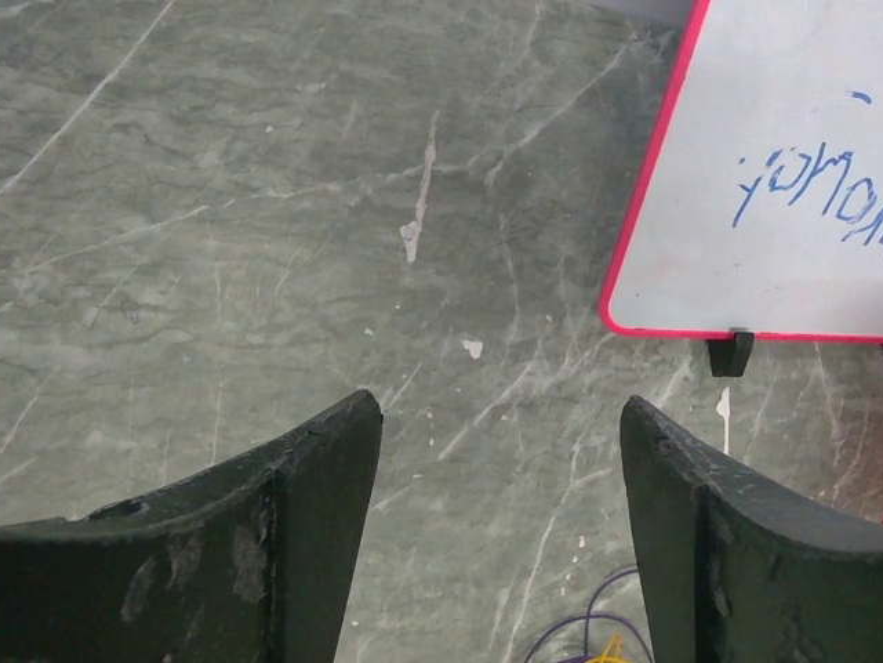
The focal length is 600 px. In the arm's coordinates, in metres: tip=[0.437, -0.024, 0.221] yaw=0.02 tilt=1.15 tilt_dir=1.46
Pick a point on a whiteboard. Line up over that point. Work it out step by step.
Whiteboard: at (871, 200)
Spot straight below the gripper: (412, 447)
Error right in the image ≈ 0.237 m
Error up in the image ≈ 0.138 m
Image right, in the arm's axes = (cos(yaw), sin(yaw)) = (cos(0.02), sin(0.02)) = (1.000, 0.020)
Image up, in the arm's axes = (-sin(yaw), cos(yaw)) = (-0.020, 1.000)
Move = error right · image right + error up · image up = 0.237 · (1.000, 0.020) + 0.138 · (-0.020, 1.000) = (0.234, 0.143) m
Goal = tip + move = (0.437, -0.024) + (0.234, 0.143) = (0.671, 0.119) m
Length of the move = √(0.234² + 0.143²) = 0.274 m
Lined up to begin with (within 0.02 m)? 0.274 ≥ 0.02, so no
